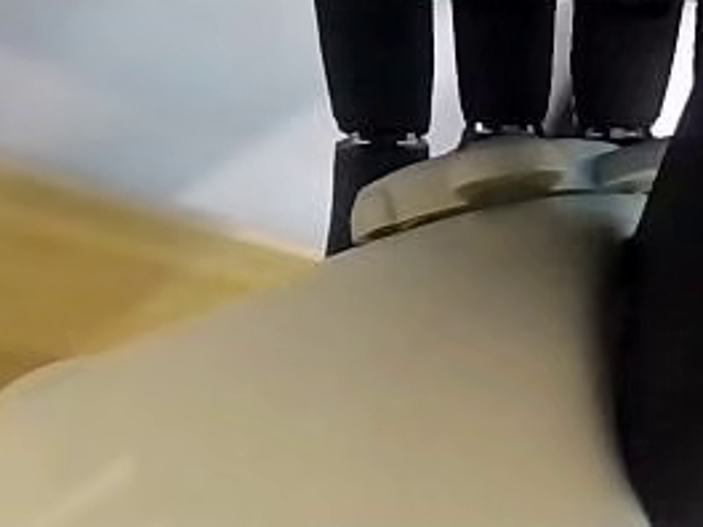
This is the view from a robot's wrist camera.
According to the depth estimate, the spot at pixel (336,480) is 0.083 m from the camera.
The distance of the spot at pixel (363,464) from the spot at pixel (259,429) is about 0.013 m.
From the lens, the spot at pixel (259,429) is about 0.091 m away.
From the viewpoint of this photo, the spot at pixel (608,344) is 0.082 m away.
